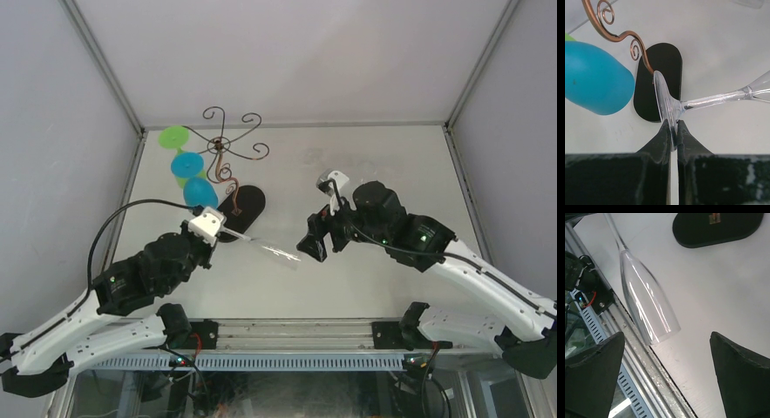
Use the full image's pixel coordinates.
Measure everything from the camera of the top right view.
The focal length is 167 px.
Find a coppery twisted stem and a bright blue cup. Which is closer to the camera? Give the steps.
Coppery twisted stem: at (625, 36), depth ≈ 27.7 cm
Bright blue cup: at (586, 81), depth ≈ 18.1 cm
Compare the depths: 18.1 < 27.7
Closer: bright blue cup
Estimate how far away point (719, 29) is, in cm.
44.9
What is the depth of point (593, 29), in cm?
57.0
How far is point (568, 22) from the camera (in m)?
0.598
